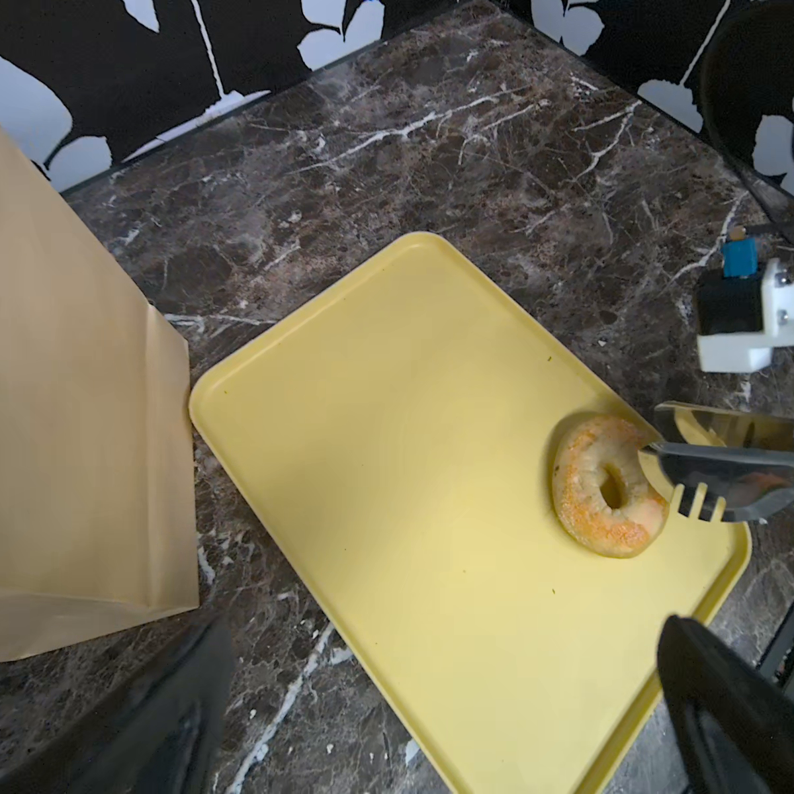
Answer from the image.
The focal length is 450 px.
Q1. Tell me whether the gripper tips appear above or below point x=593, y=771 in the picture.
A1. above

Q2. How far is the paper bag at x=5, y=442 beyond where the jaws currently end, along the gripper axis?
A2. 9.1 centimeters

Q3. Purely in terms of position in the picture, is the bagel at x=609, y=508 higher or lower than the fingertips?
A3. higher

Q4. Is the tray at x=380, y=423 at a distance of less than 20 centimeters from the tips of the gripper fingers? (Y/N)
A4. N

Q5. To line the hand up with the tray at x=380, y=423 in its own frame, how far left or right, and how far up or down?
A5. left 5.3 centimeters / down 10.3 centimeters

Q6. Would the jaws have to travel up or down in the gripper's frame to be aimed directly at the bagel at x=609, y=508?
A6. down

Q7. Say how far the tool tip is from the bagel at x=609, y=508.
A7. 27.1 centimeters

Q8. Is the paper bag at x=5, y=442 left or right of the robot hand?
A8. left

